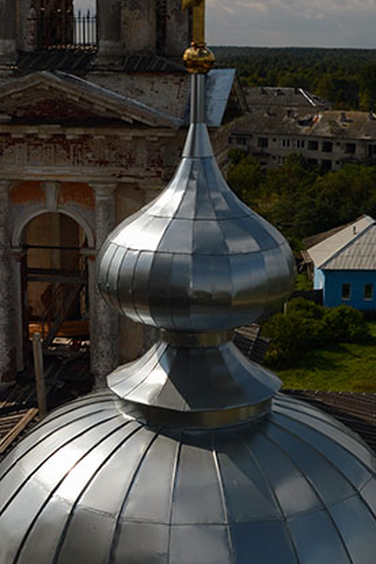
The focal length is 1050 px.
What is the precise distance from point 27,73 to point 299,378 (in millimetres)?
20596

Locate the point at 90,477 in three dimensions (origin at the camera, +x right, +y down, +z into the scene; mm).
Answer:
(-665, 1335, 7109)

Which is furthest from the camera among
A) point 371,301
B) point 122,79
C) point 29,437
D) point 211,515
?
point 371,301

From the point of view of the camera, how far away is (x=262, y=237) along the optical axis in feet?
24.9

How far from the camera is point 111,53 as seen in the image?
18.4 meters

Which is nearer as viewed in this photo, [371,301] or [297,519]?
[297,519]

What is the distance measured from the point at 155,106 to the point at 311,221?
38.2 m

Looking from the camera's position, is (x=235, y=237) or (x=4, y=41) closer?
(x=235, y=237)

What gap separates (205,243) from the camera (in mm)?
7367

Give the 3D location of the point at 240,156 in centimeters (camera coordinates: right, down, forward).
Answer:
(365, -866, 7292)

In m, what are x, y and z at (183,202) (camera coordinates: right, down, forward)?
(-0.03, -0.57, 7.59)

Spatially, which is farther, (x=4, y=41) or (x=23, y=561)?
(x=4, y=41)

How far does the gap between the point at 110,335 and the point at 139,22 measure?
560 cm

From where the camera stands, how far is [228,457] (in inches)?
280

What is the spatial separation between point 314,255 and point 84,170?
31057mm

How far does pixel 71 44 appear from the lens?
21636 millimetres

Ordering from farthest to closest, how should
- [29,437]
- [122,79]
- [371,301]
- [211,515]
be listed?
[371,301] → [122,79] → [29,437] → [211,515]

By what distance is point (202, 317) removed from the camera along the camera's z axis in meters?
7.39

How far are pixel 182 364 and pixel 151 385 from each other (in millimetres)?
283

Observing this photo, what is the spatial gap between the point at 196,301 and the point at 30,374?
12.6m

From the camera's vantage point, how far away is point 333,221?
56.1m

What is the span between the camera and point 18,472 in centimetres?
760

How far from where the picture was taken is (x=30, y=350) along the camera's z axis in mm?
19493
